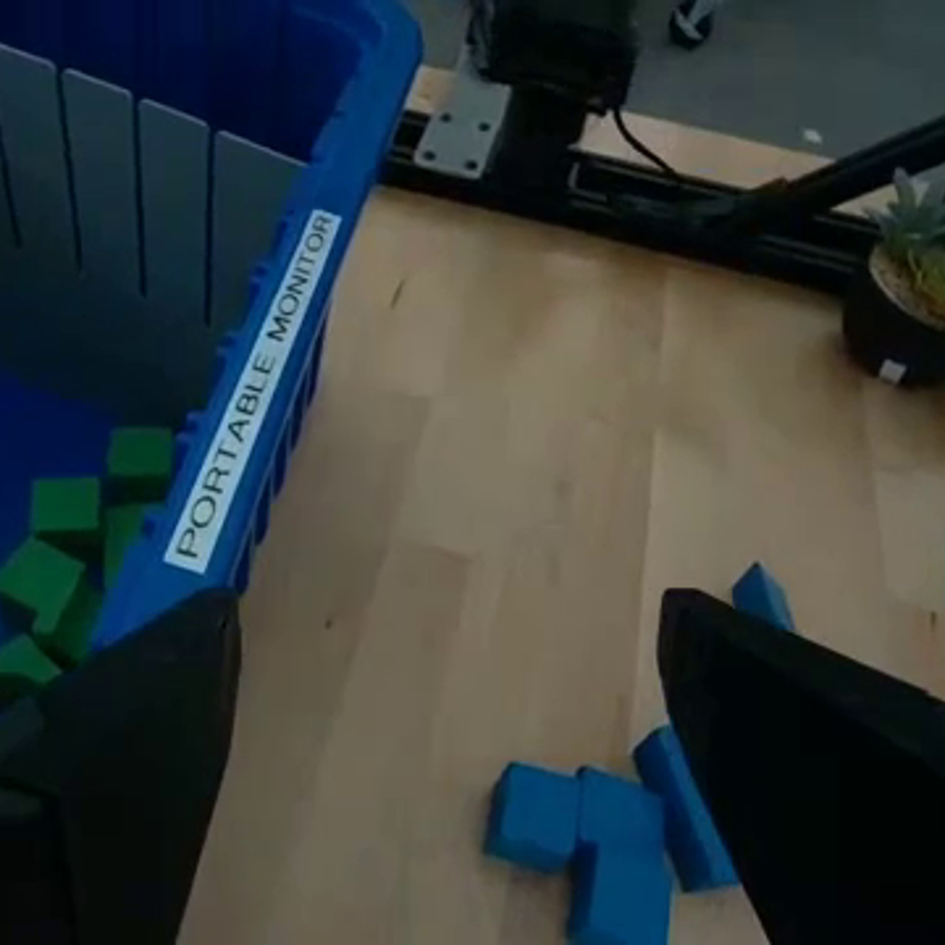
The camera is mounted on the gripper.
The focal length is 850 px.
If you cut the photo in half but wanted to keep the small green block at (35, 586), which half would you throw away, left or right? Right
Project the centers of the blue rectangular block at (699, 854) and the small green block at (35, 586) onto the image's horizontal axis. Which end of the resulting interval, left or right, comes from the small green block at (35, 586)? Left
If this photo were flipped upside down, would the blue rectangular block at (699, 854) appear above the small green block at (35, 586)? Yes
